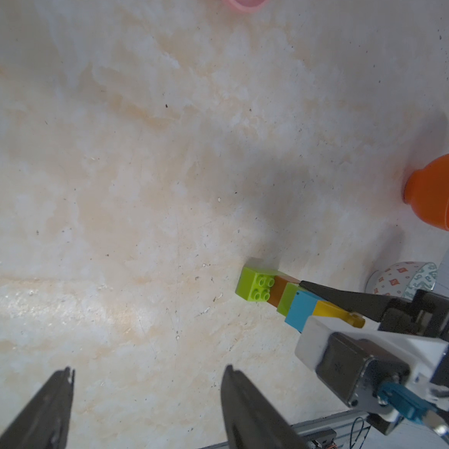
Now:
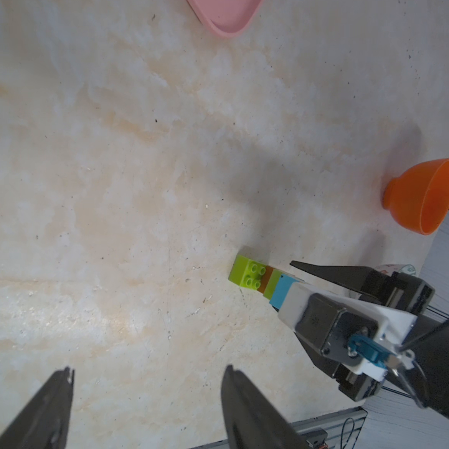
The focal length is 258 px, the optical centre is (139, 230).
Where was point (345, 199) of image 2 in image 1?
[365, 193]
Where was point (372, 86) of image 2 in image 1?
[399, 70]
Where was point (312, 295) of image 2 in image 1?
moved
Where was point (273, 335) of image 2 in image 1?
[285, 334]
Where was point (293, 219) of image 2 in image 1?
[310, 213]
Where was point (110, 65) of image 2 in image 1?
[116, 43]
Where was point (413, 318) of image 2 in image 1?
moved
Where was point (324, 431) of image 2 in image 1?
[333, 430]
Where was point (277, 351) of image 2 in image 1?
[288, 351]
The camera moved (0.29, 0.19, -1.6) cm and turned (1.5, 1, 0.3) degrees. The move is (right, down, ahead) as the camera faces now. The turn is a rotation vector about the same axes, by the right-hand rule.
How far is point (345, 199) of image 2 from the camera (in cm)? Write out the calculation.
Match in image 1: (365, 193)
Lens distortion: small
Without the rotation = (365, 193) rotated by (-1.5, -1, -0.3) degrees = (356, 199)
Parallax in x = 356 - 345 = 11 px
Pixels from centre = 356 - 139 = 217 px
Depth = (focal length * move right - pixels from centre * move ahead) / parallax = (258 * 0.29 - 217 * (-1.6)) / 11 = (74.82 - (-347.2)) / 11 = 422.02 / 11 = 38.4 cm
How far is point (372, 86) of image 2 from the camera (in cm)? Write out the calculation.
Match in image 1: (399, 70)
Lens distortion: small, but non-square pixels can throw off triangulation
Estimated depth: about 34.9 cm
